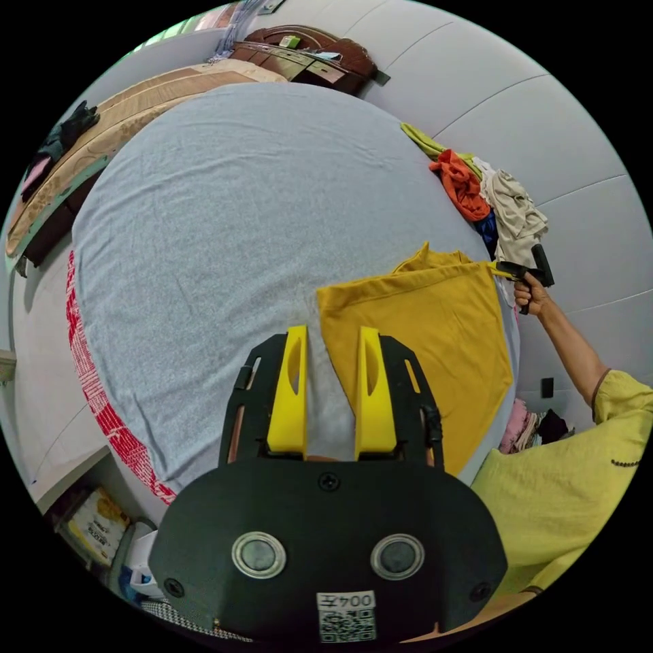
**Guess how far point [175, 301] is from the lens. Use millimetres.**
approx. 151 millimetres

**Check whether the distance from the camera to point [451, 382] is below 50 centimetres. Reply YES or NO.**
YES

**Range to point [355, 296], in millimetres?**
approx. 236 millimetres

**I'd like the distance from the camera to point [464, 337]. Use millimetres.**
approx. 347 millimetres

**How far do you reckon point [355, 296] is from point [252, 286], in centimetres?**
approx. 12.3 centimetres

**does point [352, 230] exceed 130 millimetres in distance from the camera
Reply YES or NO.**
YES

